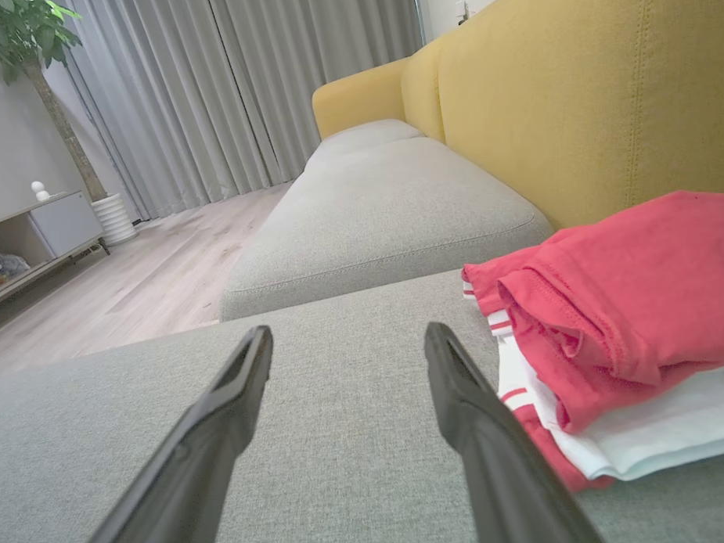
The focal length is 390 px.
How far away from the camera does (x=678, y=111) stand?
447 millimetres

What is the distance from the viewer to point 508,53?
0.75 metres

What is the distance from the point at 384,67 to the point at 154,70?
2.03 meters

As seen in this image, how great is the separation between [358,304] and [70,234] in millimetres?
2813

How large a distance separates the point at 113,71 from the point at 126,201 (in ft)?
3.62

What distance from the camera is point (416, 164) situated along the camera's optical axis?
3.196ft

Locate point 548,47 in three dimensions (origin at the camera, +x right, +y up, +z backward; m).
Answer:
(0.271, 0.326, -0.595)

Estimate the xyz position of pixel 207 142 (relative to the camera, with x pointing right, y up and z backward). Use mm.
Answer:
(-1397, 1156, -3505)

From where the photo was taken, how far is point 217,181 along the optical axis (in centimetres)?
363.9

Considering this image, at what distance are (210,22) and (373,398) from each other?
379.3cm

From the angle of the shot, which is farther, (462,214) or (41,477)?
(462,214)

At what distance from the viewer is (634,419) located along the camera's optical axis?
16.7 cm

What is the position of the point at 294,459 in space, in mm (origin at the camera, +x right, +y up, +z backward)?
(-38, -106, -208)

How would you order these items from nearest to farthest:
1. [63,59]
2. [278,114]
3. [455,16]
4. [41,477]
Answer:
[41,477], [455,16], [63,59], [278,114]

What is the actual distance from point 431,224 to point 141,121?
3.72m

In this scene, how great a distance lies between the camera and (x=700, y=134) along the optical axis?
45.1 cm

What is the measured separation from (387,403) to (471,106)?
1014 mm

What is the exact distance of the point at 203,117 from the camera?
3.44 meters

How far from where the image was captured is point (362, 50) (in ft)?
10.75

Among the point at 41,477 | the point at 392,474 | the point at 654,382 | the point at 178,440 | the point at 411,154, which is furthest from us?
the point at 411,154

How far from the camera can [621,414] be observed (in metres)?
0.17

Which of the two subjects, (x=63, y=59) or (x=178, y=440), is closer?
(x=178, y=440)

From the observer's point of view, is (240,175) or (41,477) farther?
(240,175)
